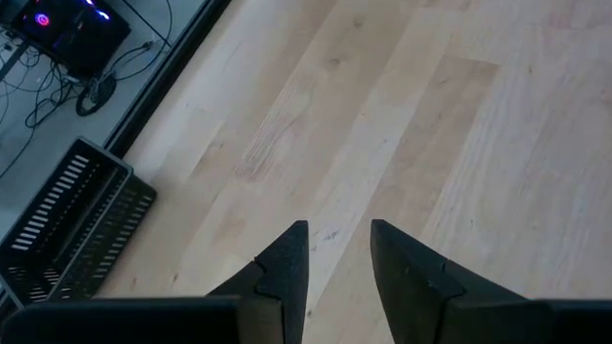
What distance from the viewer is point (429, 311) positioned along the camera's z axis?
64 mm

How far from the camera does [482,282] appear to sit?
0.064 m

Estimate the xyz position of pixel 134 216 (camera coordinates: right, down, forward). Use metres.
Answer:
(-0.176, 0.046, 0.324)

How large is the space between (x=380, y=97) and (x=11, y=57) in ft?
8.698

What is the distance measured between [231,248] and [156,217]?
0.103m

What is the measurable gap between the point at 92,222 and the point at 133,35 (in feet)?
7.074

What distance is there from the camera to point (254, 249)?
0.279 meters

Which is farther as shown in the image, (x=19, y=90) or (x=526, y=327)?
(x=19, y=90)

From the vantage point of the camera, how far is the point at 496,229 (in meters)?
0.220

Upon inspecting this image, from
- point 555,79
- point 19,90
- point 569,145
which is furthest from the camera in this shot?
point 19,90

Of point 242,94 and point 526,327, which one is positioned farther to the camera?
point 242,94

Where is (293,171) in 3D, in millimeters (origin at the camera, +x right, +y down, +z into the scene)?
(-11, -1, 296)

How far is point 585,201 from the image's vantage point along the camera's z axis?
20.8 cm

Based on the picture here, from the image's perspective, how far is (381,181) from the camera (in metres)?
0.262

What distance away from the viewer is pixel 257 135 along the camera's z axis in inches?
12.85

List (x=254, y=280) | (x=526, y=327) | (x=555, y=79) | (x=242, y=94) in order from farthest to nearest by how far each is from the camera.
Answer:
(x=242, y=94) → (x=555, y=79) → (x=254, y=280) → (x=526, y=327)

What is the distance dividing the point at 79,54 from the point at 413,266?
2.484 meters

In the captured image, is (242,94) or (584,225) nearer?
(584,225)

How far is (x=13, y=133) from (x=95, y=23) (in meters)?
0.967

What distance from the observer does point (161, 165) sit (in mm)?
359

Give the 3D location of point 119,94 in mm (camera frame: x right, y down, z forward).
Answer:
(-1117, -466, 1887)

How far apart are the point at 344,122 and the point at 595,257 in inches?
8.07

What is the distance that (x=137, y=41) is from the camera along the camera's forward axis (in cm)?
203.9
